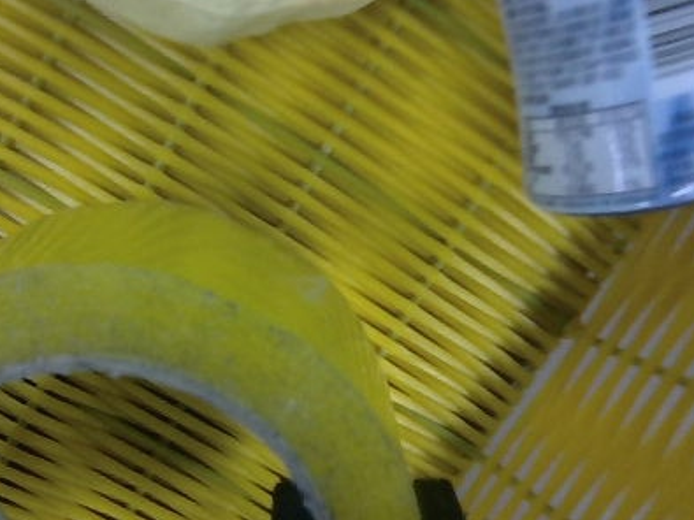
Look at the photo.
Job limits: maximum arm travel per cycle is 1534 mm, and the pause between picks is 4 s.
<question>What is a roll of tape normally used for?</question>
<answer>Sticking or sealing things</answer>
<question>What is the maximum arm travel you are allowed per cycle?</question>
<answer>1534 mm</answer>
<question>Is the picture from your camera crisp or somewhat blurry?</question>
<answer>Somewhat blurry</answer>
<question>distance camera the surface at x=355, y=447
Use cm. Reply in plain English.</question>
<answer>It's roughly 13.2cm from the lens.</answer>
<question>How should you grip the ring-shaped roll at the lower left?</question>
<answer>Put one finger inside the hole and one outside, then close gently on the ring's wall.</answer>
